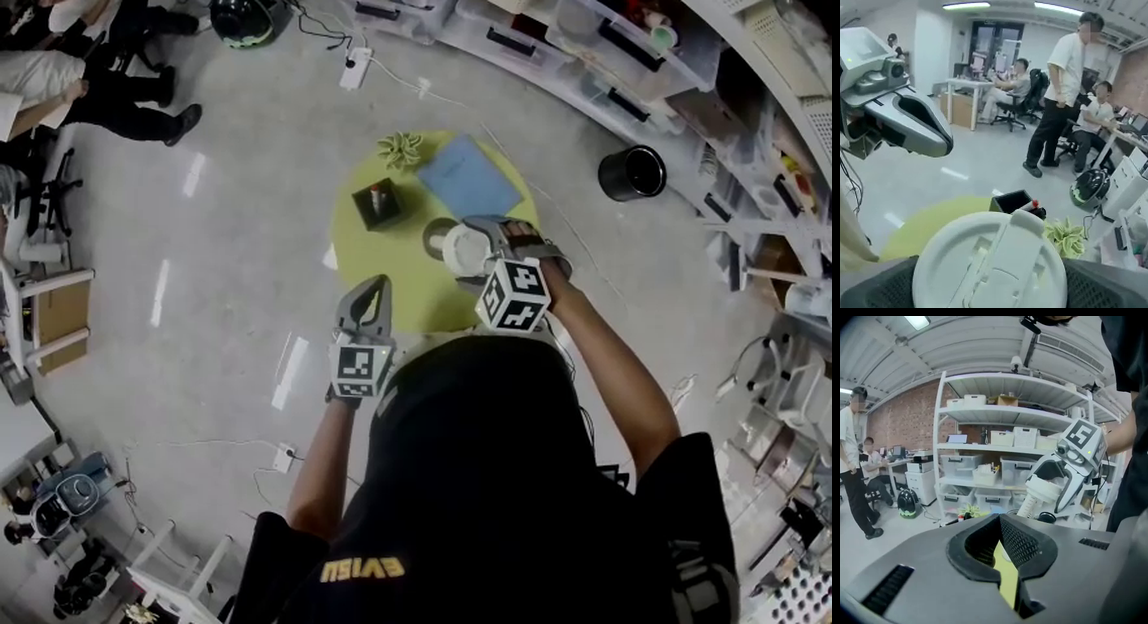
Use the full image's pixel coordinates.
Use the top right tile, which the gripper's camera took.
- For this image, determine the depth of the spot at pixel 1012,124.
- 2.92m.
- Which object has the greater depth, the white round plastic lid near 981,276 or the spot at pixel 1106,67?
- The spot at pixel 1106,67.
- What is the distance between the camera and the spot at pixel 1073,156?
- 2.41m.
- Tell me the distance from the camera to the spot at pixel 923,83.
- 4.03m.
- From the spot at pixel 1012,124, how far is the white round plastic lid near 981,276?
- 2.95m.
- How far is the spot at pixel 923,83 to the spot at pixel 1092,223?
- 4.86m.
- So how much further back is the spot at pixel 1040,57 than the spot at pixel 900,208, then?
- 3.22m.
